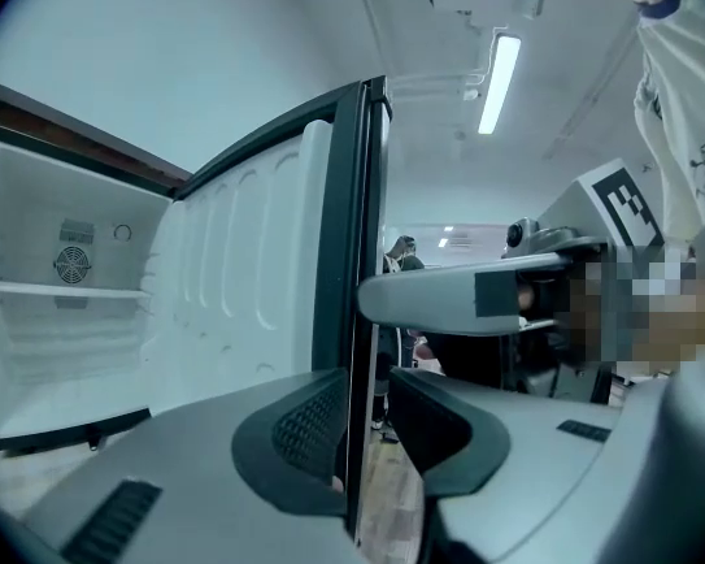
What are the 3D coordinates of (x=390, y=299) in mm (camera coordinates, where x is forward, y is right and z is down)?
(90, 17, 8)

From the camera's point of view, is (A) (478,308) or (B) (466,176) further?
(B) (466,176)

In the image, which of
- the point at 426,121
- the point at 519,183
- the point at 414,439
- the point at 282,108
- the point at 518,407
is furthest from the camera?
the point at 519,183

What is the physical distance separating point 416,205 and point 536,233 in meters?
3.089

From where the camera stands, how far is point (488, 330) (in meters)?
0.069

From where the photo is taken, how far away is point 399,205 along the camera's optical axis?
9.562 feet

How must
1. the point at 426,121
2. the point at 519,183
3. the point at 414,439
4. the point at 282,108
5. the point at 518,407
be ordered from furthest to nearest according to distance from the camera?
the point at 519,183, the point at 426,121, the point at 282,108, the point at 414,439, the point at 518,407

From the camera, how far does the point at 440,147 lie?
2.239 meters

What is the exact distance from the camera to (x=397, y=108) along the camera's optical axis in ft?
5.661

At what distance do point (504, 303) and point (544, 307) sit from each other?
0.029 metres

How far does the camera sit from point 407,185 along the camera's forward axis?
280.4 cm

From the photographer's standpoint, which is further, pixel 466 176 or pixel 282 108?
pixel 466 176

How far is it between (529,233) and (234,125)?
1.117m

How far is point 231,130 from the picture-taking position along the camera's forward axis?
674mm

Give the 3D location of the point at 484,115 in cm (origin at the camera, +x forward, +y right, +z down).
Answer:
(132.2, 131.0, -166.6)

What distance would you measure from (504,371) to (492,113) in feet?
8.005

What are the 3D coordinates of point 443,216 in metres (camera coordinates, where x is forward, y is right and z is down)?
(2.690, 1.374, -0.990)

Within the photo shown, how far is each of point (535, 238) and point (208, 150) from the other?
1009 mm

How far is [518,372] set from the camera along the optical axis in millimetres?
89

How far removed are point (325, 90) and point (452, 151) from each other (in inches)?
77.15

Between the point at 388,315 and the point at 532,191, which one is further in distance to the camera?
the point at 532,191

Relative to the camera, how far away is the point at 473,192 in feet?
8.049

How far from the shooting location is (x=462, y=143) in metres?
2.031
